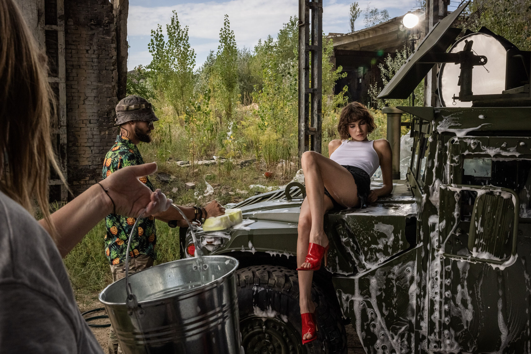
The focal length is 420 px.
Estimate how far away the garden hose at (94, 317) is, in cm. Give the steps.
Edges: (81, 315), (107, 315)
Actual span ≈ 27.1 cm
Span in pixels = 107 − 81 = 26 px
Depth = focal length × actual span / span in pixels = 420 × 27.1 / 26 = 437.8 cm
